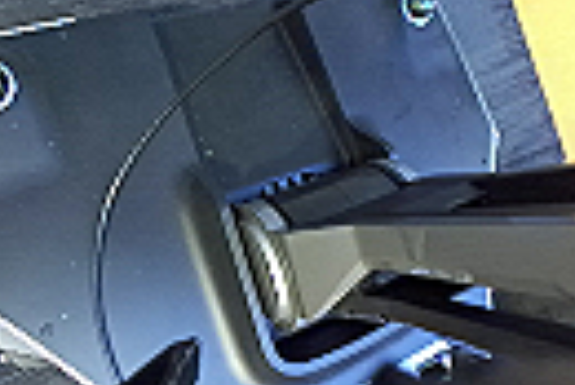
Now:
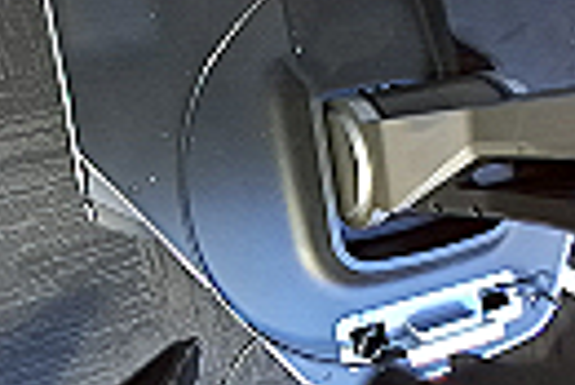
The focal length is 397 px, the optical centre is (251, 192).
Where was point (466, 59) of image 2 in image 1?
[364, 144]
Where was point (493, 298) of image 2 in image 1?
[434, 370]
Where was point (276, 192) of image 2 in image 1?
[200, 305]
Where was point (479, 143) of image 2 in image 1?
[370, 259]
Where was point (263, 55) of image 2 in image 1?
[170, 168]
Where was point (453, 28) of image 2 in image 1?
[349, 118]
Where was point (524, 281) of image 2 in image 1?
[457, 348]
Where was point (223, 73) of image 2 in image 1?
[131, 190]
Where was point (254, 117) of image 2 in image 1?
[168, 231]
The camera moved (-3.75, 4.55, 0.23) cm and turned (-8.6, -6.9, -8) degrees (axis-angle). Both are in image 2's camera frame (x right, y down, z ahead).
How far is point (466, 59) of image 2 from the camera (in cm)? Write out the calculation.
Same point in image 1: (364, 144)
Lens distortion: small
Corrected for the turn = (364, 144) rotated by (8.6, 6.9, 8) degrees = (432, 100)
Disparity in y = 100 - 59 = 41 px
Pixels from centre = 100 - 192 = -92 px
Depth = (focal length × move down - pixels from centre × move ahead) / disparity = (397 × 4.55 - (-92) × 0.23) / 41 = (1806.35 - (-21.16)) / 41 = 1827.51 / 41 = 44.6 cm
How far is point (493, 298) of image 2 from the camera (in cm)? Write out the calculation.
Same point in image 1: (434, 370)
Lens distortion: small
Corrected for the turn = (434, 370) rotated by (8.6, 6.9, 8) degrees = (459, 337)
Disparity in y = 337 - 298 = 39 px
Pixels from centre = 337 - 192 = 145 px
Depth = (focal length × move down - pixels from centre × move ahead) / disparity = (397 × 4.55 - 145 × 0.23) / 39 = (1806.35 - 33.35) / 39 = 1773 / 39 = 45.5 cm
